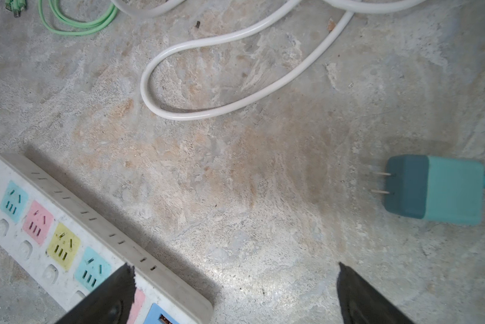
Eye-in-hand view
(1) I need to know which of the white power strip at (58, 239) and the teal plug at (434, 187) is closer to the gripper fingertips.
Solution: the teal plug
